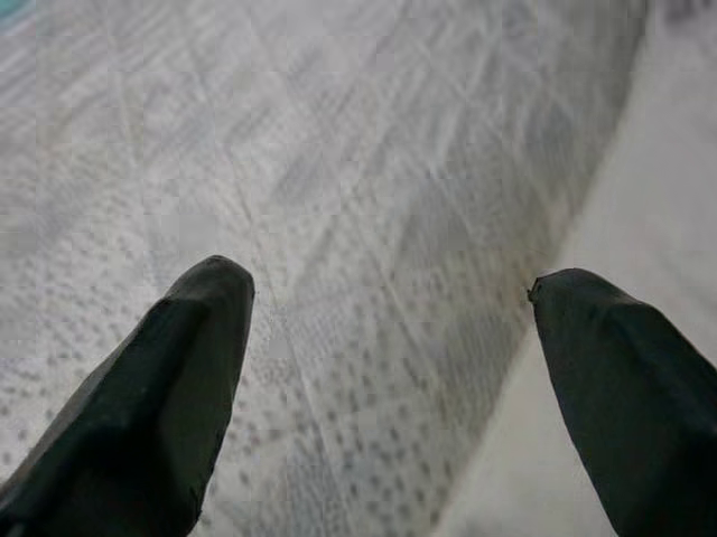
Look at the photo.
Work out whether point [18, 58] or point [691, 96] is the more distant one.
=> point [18, 58]
hey which is further back, point [421, 490] or point [65, 141]
=> point [65, 141]
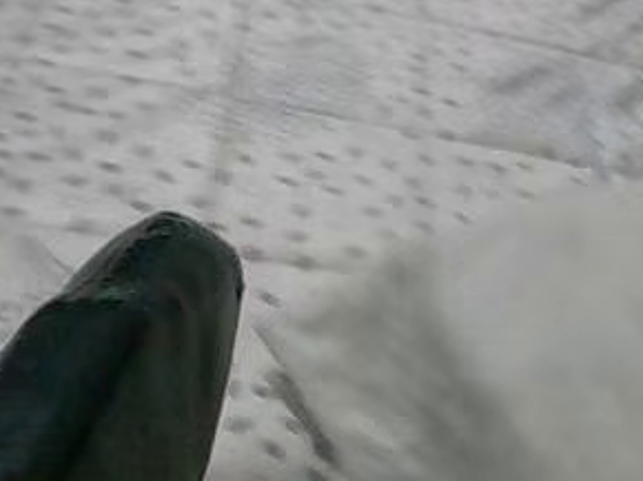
Work out whether point [233, 435] or point [484, 156] is the more distant one.
=> point [484, 156]
hey which is further back, point [639, 386] or point [151, 224]
=> point [639, 386]
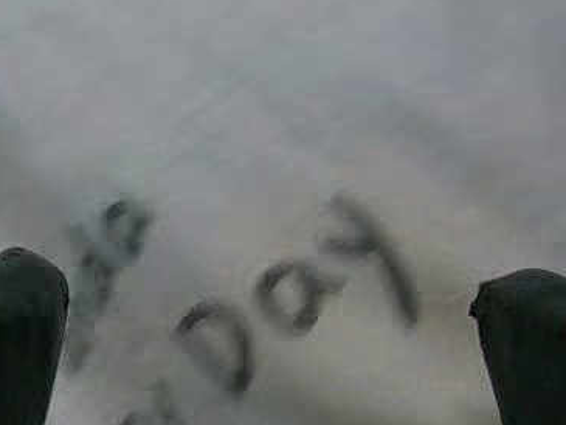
Work out whether point [363, 33] or point [543, 256] is the more distant one.
=> point [363, 33]
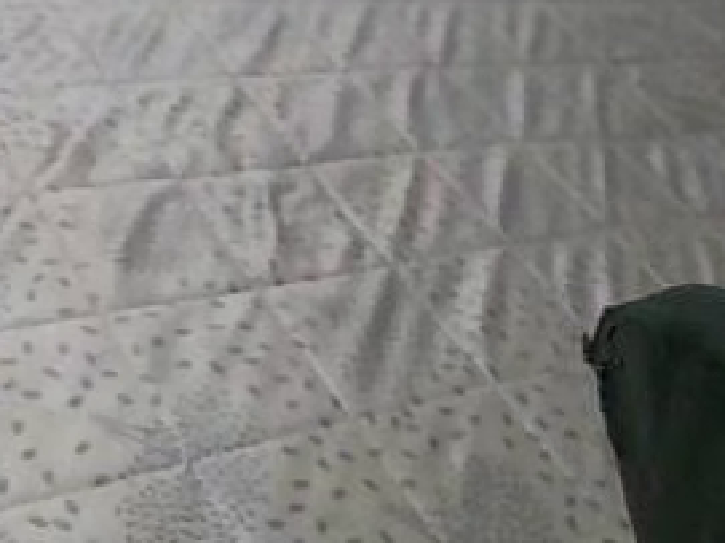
Work out whether point [231, 12] or point [284, 199] is the more distant one.
=> point [231, 12]
